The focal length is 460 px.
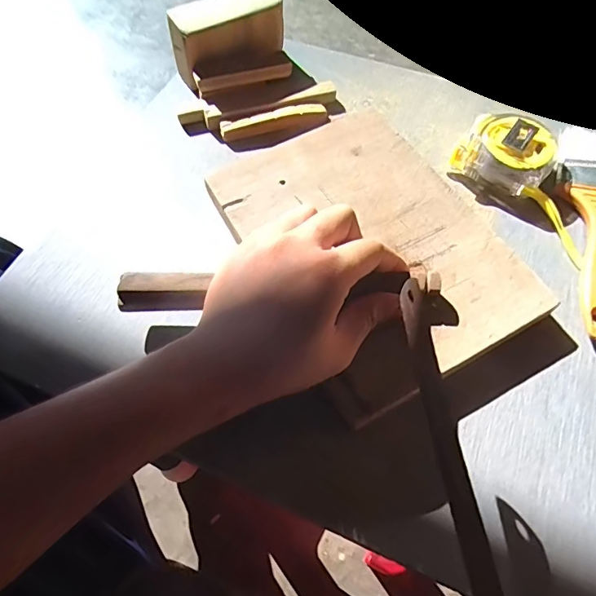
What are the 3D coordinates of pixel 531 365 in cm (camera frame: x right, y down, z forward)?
(15.1, 4.4, 30.1)

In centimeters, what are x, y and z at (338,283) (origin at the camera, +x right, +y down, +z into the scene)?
(2.1, -0.8, 23.8)

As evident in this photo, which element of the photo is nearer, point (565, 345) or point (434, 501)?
point (434, 501)

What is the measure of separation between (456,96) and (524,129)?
0.09m

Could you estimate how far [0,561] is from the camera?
0.745 feet

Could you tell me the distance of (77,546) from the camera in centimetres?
33.4

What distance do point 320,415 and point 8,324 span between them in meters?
0.22

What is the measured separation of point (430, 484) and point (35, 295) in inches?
11.36

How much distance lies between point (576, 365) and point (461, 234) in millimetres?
113

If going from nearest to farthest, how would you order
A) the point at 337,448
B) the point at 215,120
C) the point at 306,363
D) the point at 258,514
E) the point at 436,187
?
1. the point at 306,363
2. the point at 337,448
3. the point at 436,187
4. the point at 215,120
5. the point at 258,514

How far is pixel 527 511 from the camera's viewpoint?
26.0 centimetres

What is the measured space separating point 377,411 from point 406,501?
51 millimetres

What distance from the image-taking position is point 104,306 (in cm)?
31.7

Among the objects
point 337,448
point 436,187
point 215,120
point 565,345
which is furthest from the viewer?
point 215,120

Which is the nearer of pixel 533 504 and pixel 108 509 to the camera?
pixel 533 504

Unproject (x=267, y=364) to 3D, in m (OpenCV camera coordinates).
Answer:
(-0.017, 0.035, 0.241)

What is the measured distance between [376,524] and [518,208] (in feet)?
0.85

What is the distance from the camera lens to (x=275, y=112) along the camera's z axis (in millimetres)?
402

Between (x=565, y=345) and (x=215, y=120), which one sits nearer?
(x=565, y=345)

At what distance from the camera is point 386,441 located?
272 millimetres

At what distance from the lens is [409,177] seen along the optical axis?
35.2 centimetres

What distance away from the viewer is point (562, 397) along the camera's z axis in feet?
0.95

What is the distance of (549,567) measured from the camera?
0.809 feet
